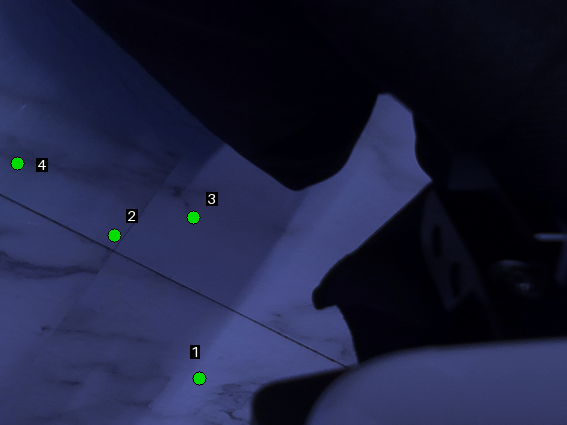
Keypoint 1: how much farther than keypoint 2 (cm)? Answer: The depth of keypoint 1 exceeds that of keypoint 2 by 8.7 cm.
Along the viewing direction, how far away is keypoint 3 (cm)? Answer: Judging by eye, keypoint 3 is 37.9 cm from the camera.
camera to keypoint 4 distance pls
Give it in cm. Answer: The distance from the camera to keypoint 4 comes out to 30.4 cm.
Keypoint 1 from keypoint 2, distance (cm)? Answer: The direct distance between keypoint 1 and keypoint 2 works out to 12.6 cm.
